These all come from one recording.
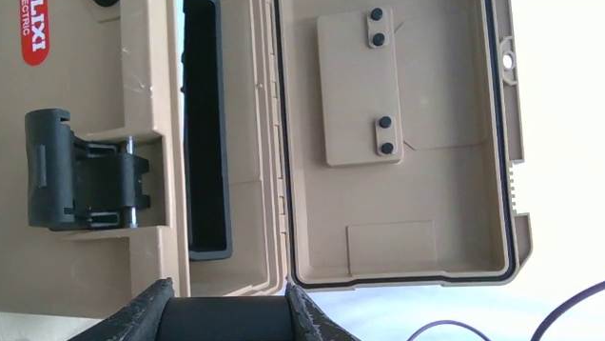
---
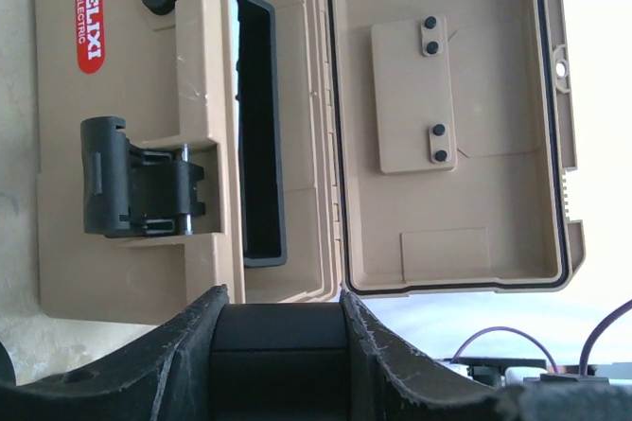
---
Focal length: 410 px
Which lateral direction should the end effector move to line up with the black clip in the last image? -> left
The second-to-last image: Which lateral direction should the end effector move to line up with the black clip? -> left
